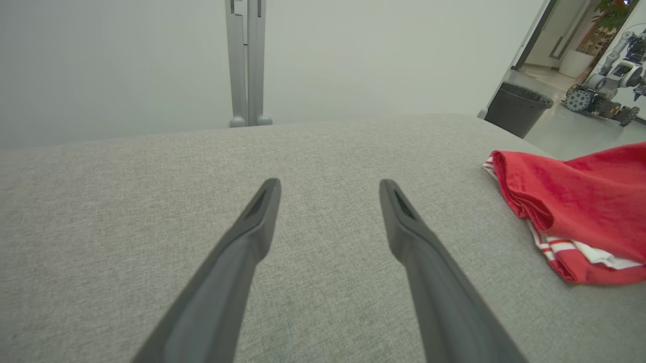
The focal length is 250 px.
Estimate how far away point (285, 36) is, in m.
0.56
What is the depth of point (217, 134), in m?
0.32
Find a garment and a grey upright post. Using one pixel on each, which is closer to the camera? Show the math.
Garment: at (580, 201), depth ≈ 27.5 cm
Grey upright post: at (253, 65), depth ≈ 56.6 cm
Depths: 27.5 < 56.6
Closer to the camera: garment
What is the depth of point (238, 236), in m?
0.07
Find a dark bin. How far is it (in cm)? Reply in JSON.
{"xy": [517, 109], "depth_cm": 106.8}
